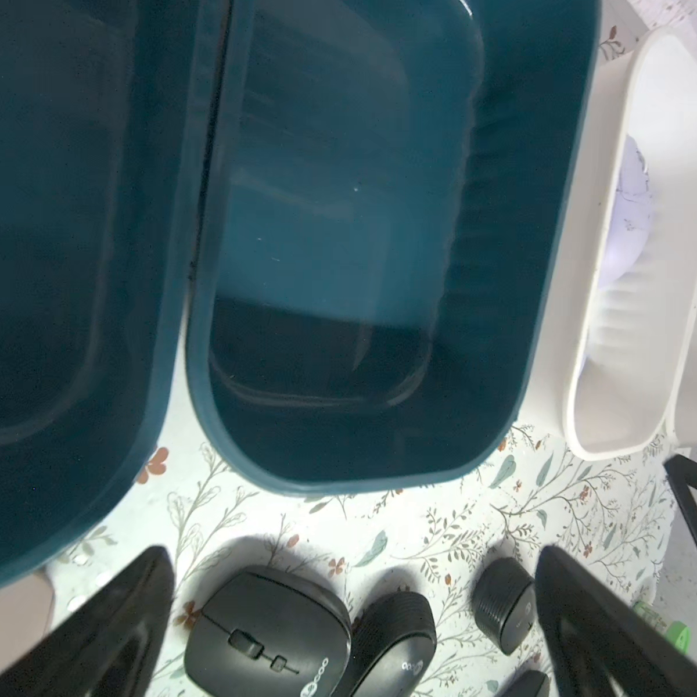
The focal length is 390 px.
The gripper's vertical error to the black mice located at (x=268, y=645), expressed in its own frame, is twelve centimetres down.
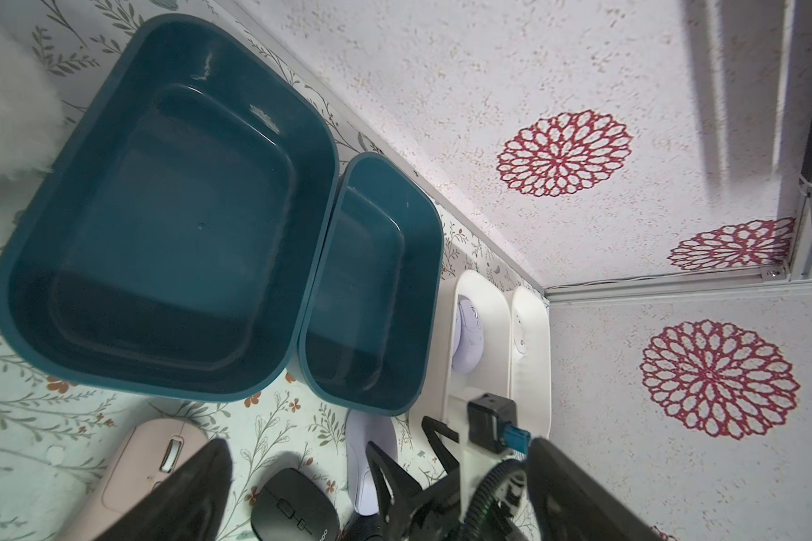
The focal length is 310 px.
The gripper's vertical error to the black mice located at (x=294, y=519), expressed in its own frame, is twenty-one centimetres down.
